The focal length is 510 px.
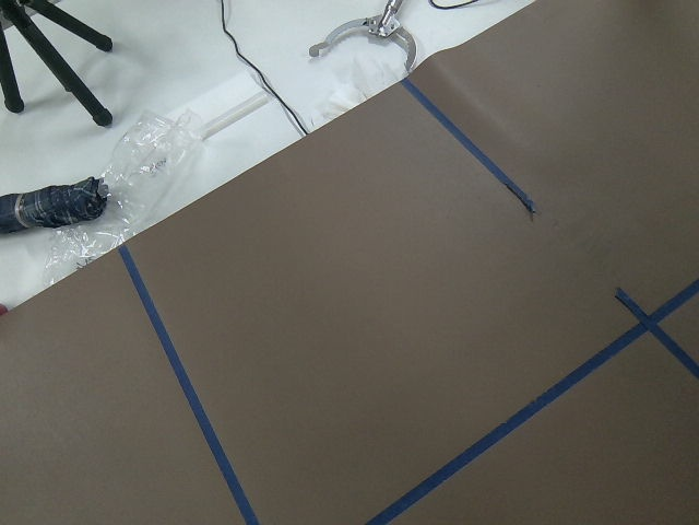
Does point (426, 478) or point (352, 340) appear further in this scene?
point (352, 340)

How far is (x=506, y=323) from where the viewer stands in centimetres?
49.5

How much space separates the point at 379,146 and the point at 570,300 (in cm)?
27.6

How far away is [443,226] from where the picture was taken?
1.801 feet

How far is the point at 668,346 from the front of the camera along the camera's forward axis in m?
0.466

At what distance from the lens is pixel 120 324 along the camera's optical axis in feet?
1.794

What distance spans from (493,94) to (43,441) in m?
0.624

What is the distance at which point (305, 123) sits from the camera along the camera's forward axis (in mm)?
771

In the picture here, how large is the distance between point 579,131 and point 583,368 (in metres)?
0.276

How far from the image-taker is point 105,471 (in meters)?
0.480

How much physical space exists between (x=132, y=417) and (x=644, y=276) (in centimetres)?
52.2

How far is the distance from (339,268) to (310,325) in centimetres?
6.9

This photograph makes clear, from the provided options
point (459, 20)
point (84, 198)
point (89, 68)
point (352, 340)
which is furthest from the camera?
point (89, 68)

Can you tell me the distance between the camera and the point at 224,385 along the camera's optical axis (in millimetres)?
503

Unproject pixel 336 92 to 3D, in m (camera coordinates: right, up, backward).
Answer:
(-0.020, 0.267, -0.785)

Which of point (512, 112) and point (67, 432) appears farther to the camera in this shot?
point (512, 112)

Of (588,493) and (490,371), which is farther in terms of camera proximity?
(490,371)

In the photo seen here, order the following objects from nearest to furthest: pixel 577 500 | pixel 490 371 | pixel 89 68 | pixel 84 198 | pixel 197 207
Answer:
pixel 577 500
pixel 490 371
pixel 197 207
pixel 84 198
pixel 89 68

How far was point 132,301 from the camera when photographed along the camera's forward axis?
1.827 ft

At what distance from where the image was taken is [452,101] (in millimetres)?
623

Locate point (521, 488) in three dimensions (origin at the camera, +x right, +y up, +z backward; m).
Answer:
(0.145, -0.189, -0.430)

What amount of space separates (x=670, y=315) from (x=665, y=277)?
40 millimetres

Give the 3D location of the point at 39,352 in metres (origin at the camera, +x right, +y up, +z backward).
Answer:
(-0.333, -0.094, -0.544)
